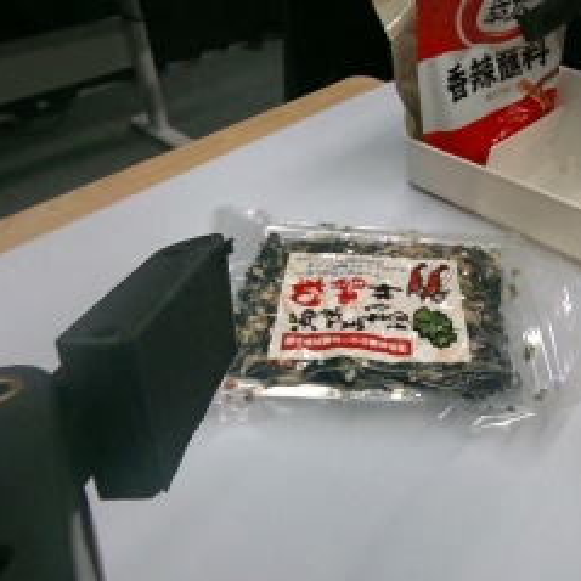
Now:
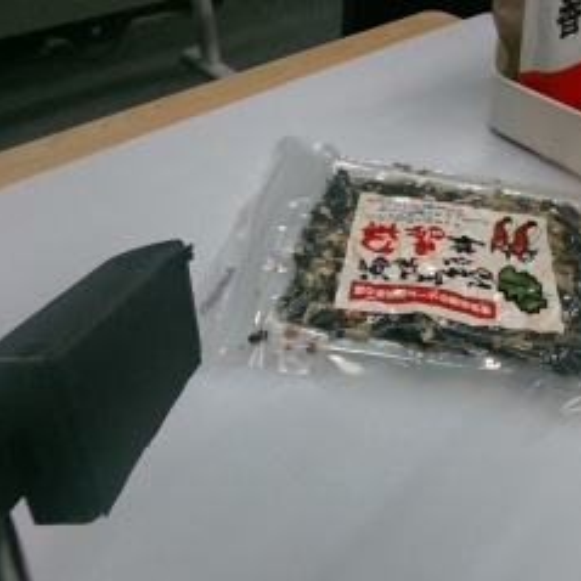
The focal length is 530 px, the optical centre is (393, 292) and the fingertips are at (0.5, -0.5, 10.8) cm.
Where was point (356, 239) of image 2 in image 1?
[286, 295]
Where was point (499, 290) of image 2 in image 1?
[414, 329]
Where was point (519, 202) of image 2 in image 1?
[433, 249]
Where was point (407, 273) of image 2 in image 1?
[332, 322]
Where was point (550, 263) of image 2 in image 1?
[460, 301]
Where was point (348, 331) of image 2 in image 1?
[280, 379]
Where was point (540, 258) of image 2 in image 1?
[451, 298]
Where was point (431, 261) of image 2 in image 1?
[353, 309]
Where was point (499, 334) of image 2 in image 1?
[414, 368]
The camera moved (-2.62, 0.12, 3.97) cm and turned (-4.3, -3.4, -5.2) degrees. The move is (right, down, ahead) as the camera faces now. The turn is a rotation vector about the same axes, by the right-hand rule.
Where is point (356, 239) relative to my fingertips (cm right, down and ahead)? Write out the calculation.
Same point in image 1: (286, 295)
Lens distortion: small
Corrected for the turn = (286, 295) rotated by (4.3, 3.4, 5.2) degrees = (320, 247)
Parallax in x = 320 - 356 = -36 px
Pixels from centre = 320 - 393 = -73 px
Depth = (focal length * move right - pixels from centre * move ahead) / parallax = (530 * (-2.62) - (-73) * 3.97) / (-36) = (-1388.6 - (-289.81)) / (-36) = -1098.79 / (-36) = 30.5 cm
Right of the camera = (x - centre x) * depth / focal length = (356 - 393) * 30.5 / 530 = -2.1 cm
Down from the camera = (y - centre y) * depth / focal length = (239 - 292) * 30.5 / 530 = -3.0 cm
Offset = (right, down, depth) - fingertips = (-2.1, -3.0, 30.5) - (0.5, -0.5, 10.8) = (-2.6, -2.5, 19.7) cm
If I closed now, would that point be between the fingertips? no
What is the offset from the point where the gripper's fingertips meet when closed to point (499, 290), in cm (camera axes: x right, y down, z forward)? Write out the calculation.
Same point in image 1: (414, 329)
Lens distortion: small
Corrected for the turn = (414, 329) rotated by (4.3, 3.4, 5.2) degrees = (444, 292)
Parallax in x = 444 - 499 = -55 px
Pixels from centre = 444 - 393 = 51 px
Depth = (focal length * move right - pixels from centre * move ahead) / parallax = (530 * (-2.62) - 51 * 3.97) / (-55) = (-1388.6 - 202.47) / (-55) = -1591.07 / (-55) = 28.9 cm
Right of the camera = (x - centre x) * depth / focal length = (499 - 393) * 28.9 / 530 = 5.8 cm
Down from the camera = (y - centre y) * depth / focal length = (290 - 292) * 28.9 / 530 = -0.1 cm
Offset = (right, down, depth) - fingertips = (5.8, -0.1, 28.9) - (0.5, -0.5, 10.8) = (5.3, 0.4, 18.1) cm
If I closed now, would that point be between the fingertips? no
